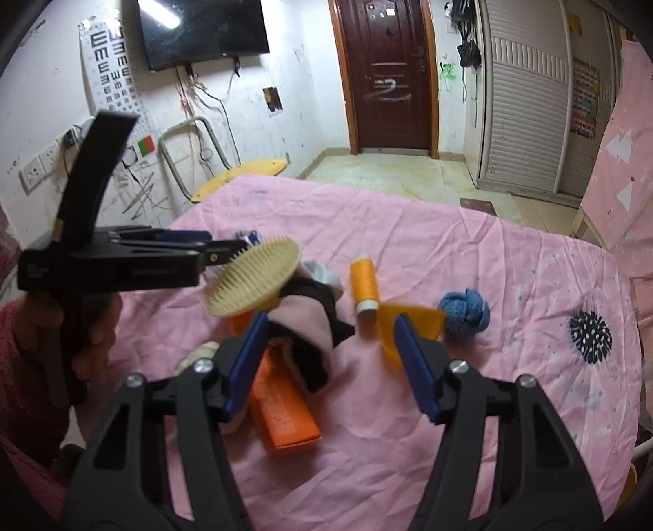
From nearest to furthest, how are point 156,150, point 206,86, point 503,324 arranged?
point 503,324 → point 156,150 → point 206,86

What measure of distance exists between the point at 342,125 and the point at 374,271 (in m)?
2.53

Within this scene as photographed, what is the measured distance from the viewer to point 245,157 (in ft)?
4.52

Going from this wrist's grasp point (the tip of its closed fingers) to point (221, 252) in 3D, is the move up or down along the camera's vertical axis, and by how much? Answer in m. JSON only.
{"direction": "up", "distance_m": 0.040}

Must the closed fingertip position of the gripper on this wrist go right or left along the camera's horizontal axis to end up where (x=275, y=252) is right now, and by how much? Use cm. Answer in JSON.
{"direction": "left", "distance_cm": 3.6}

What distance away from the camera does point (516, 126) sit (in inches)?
49.38

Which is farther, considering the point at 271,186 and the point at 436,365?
the point at 271,186

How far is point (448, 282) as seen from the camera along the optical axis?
0.18m

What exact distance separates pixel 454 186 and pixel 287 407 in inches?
80.74

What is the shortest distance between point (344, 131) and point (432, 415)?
2672 millimetres

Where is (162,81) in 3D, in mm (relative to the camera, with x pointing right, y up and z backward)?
(-727, 763, -696)

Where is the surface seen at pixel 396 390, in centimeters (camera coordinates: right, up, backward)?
(3.7, -7.6, -12.6)

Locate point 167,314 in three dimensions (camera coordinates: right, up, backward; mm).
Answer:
(-147, -51, -188)

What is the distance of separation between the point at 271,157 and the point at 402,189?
1003 millimetres

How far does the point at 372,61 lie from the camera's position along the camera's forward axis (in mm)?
1801

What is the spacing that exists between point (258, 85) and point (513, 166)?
1.94 metres

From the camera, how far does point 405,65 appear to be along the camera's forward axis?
1.74m

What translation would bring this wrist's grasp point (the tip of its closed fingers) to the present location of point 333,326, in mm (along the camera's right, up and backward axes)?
(1, -1, -6)

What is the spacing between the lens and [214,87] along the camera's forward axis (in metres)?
0.99

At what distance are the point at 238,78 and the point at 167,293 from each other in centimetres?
148.5

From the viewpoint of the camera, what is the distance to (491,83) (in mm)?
1126

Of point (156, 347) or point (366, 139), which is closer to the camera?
point (156, 347)

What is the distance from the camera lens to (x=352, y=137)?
2364 mm

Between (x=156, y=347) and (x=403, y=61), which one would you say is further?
(x=403, y=61)

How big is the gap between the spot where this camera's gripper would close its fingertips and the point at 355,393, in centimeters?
4.3

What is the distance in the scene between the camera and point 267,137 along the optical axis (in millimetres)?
1548

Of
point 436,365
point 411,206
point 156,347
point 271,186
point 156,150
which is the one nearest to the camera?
point 436,365
